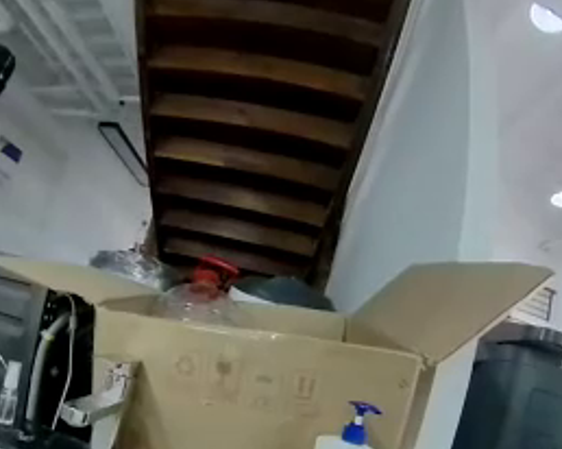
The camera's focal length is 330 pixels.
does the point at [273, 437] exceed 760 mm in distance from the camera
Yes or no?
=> no
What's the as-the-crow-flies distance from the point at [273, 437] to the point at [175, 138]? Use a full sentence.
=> The straight-line distance between the point at [273, 437] and the point at [175, 138] is 210.1 cm.
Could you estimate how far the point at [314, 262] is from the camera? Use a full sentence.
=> Relative to the camera, the point at [314, 262] sits at a depth of 254.4 cm.
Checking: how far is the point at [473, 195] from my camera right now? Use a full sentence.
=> Seen from the camera, the point at [473, 195] lies at a depth of 83.6 cm.
